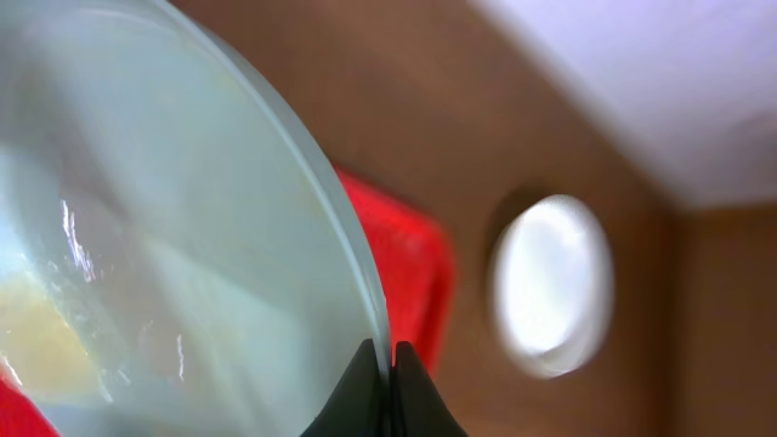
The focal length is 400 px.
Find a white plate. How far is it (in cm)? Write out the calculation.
Position in the image: (553, 285)
Edges: (548, 197), (556, 377)
Size in the image = sqrt((556 - 548)**2 + (377 - 197)**2) = 180 px
Physical size ~ 19.5 cm
Distance = focal length * physical size / size in the image = 400 * 19.5 / 180 = 43.3 cm
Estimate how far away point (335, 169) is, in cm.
29.9
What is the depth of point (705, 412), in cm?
57.6
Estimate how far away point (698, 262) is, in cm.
67.7
